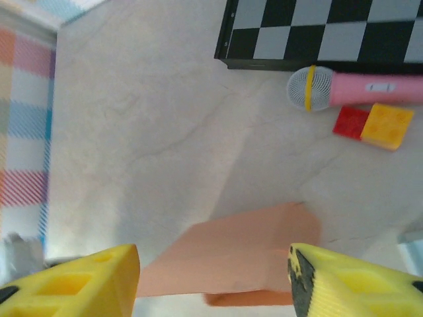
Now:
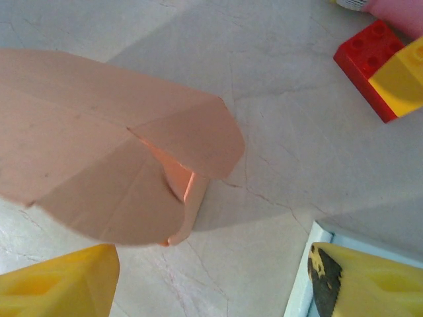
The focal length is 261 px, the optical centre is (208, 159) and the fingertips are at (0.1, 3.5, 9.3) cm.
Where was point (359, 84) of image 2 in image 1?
[360, 142]
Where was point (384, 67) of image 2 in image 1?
[365, 127]
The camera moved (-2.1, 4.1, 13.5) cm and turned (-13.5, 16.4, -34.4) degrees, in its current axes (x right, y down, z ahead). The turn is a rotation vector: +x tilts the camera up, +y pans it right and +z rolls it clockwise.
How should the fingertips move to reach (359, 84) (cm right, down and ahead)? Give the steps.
Match in image 1: (360, 142)
Lens distortion: small
With the camera's turn undone = (360, 142) rotated by (13.5, -16.4, 34.4) degrees = (278, 148)
Disparity in x = 278 − 359 = -81 px
Pixels from centre = 278 − 208 = 70 px
Depth = (focal length × move right − pixels from centre × move ahead) / disparity = (261 × (-2.1) − 70 × 13.5) / (-81) = (-548.1 − 945) / (-81) = -1493.1 / (-81) = 18.4 cm
Right of the camera ≈ 10.8 cm
Down from the camera ≈ -5.3 cm
Offset = (right, down, depth) − fingertips = (10.8, -5.3, 18.4) − (0.1, 3.5, 9.3) = (10.7, -8.8, 9.1) cm
Between the fingers? no
